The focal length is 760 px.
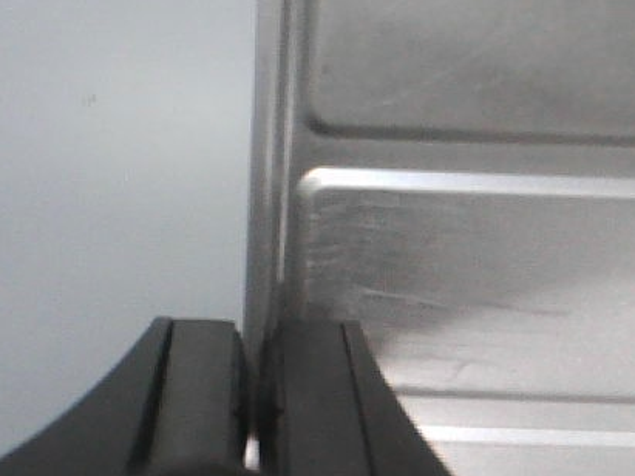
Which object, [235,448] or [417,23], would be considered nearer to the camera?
[235,448]

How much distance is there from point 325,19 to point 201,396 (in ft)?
0.192

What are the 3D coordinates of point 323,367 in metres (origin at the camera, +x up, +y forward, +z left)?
(-0.017, 0.103, -0.001)

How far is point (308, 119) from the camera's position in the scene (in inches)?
4.71

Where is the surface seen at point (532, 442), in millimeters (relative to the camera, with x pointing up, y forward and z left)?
(-38, 147, -39)

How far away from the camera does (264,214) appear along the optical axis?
0.401 ft

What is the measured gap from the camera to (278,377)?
0.327 ft

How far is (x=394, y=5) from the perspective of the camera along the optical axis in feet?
0.379

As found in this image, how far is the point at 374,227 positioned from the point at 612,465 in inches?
2.67

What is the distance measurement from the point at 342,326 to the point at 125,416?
0.041m

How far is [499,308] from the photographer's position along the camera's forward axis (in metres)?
0.136

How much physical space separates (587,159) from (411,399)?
0.166ft

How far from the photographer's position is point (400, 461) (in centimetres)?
8.3

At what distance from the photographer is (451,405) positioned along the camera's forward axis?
0.468 feet

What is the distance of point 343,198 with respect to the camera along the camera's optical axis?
0.403 feet

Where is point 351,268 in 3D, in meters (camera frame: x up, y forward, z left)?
(-0.005, 0.126, -0.006)

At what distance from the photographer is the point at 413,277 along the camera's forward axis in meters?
0.129

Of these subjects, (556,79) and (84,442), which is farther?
(556,79)

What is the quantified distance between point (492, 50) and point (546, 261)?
0.122 ft

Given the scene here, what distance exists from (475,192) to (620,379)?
4.8cm

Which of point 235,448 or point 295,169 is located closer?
point 235,448
